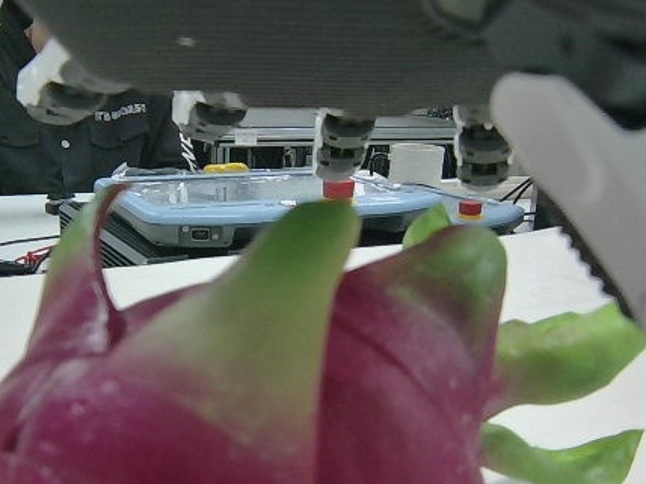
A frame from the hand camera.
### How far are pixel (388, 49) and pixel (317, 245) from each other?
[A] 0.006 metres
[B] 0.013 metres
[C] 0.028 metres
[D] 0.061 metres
C

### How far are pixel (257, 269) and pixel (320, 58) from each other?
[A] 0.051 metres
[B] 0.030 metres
B

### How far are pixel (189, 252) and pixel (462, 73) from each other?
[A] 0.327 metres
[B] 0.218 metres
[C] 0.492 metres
C

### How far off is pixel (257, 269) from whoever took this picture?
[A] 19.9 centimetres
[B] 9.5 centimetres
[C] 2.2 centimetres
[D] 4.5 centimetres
B

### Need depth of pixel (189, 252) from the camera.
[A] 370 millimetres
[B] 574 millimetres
B

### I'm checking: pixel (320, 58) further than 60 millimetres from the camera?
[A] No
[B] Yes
B

